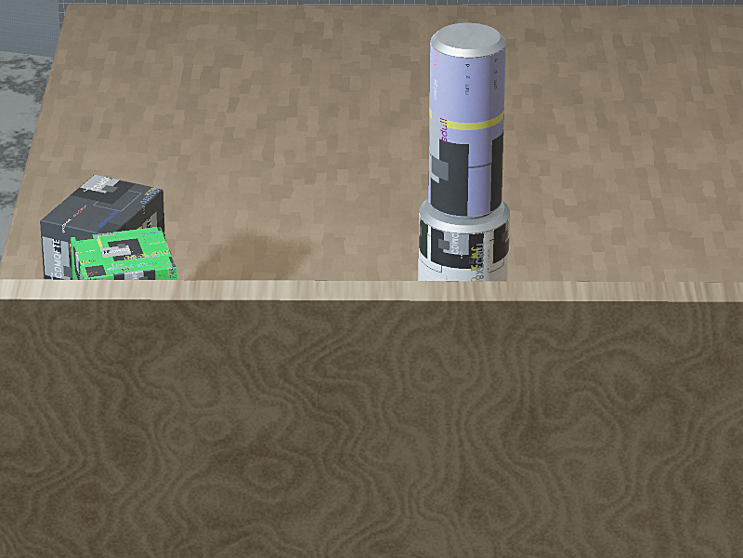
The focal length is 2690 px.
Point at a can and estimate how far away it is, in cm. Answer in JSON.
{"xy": [466, 120], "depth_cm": 188.9}
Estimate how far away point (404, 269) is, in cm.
251.1
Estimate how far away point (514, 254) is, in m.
2.536
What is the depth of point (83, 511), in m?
1.414
